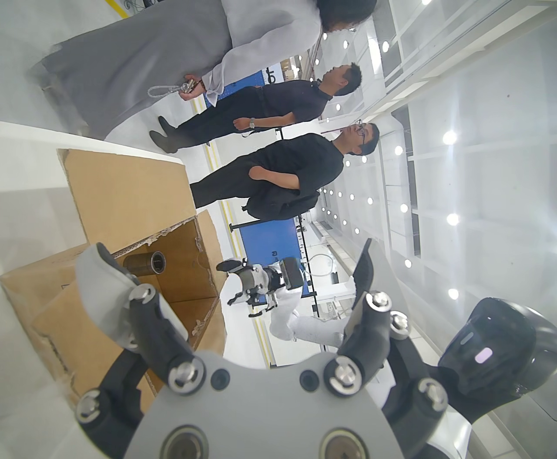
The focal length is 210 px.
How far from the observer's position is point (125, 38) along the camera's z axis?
74.5 centimetres

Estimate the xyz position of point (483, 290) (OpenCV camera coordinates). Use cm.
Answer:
(398.5, 105.3, 355.6)

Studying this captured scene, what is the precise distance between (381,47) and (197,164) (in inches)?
183.14

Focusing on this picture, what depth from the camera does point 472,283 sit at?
3730 mm

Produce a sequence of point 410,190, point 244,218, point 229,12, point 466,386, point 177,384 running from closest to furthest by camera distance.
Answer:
point 177,384
point 466,386
point 229,12
point 244,218
point 410,190

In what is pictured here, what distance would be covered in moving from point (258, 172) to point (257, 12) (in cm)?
74.2

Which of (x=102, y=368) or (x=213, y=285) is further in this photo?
(x=213, y=285)

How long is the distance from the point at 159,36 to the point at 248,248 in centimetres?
286.7

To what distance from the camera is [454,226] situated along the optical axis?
12.903 feet

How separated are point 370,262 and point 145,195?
319 mm

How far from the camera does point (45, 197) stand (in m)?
0.308

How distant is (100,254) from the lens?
88 mm

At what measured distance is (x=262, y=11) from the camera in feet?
2.446

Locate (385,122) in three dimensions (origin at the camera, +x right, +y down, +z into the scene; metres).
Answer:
(2.898, -2.690, 4.911)

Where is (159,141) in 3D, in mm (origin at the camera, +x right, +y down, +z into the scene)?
(-957, -815, 1825)

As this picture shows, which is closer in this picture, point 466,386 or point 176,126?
point 466,386

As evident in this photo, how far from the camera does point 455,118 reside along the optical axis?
3.643 meters

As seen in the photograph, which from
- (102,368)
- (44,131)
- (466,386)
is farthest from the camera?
(466,386)

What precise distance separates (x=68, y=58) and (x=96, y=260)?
1243 mm

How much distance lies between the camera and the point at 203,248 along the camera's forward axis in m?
0.511

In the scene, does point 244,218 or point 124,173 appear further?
point 244,218

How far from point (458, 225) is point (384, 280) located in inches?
207.05

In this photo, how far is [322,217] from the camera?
737.4 cm
